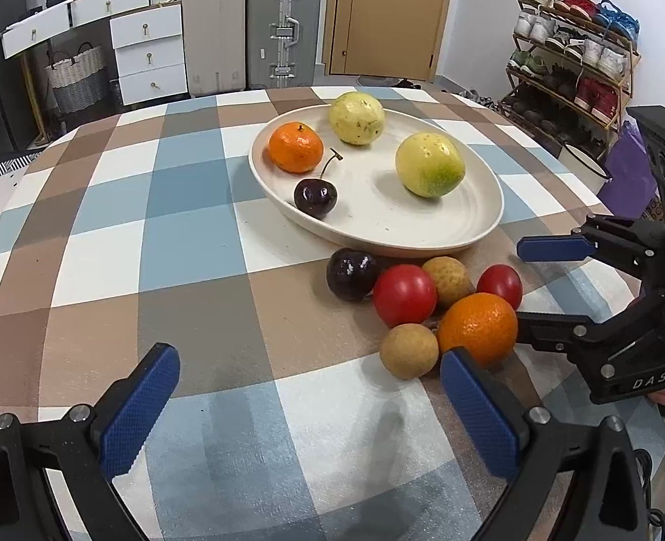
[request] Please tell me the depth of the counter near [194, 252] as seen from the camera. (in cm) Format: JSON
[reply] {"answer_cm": 20.1}
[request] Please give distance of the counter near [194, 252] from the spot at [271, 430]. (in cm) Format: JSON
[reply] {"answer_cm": 12.8}
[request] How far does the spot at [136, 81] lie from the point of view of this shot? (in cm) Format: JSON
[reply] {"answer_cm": 120.3}
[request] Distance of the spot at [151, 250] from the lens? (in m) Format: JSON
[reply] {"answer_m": 0.197}
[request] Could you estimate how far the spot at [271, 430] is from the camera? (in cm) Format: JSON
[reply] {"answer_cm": 13.7}
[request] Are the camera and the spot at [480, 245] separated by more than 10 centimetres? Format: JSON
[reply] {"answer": true}
